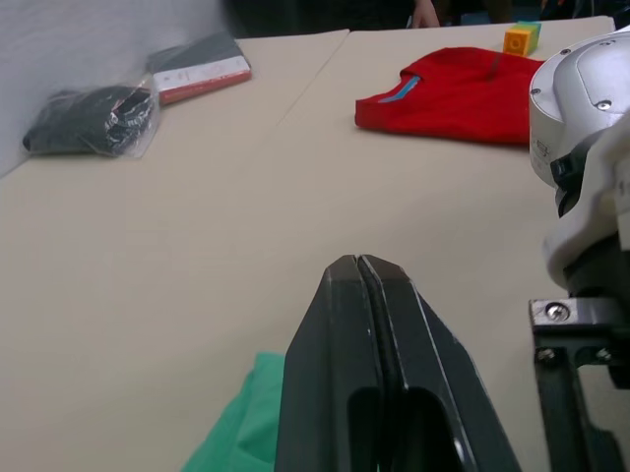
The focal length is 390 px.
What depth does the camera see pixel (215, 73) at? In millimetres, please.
632mm.

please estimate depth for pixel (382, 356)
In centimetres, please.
6.3cm.

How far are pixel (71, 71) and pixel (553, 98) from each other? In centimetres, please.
66.2cm.

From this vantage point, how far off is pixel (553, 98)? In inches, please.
7.1in.

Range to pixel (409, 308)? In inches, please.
2.7in.

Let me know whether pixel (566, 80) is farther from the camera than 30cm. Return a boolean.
False

